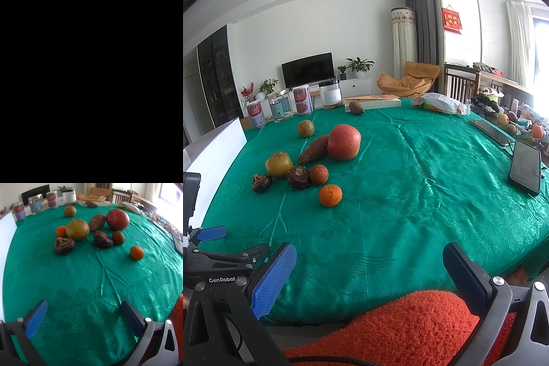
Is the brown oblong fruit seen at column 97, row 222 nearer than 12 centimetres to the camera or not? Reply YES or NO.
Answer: NO
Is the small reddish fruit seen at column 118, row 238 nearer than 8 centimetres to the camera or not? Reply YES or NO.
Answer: NO
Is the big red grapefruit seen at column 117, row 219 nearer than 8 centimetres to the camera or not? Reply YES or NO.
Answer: NO
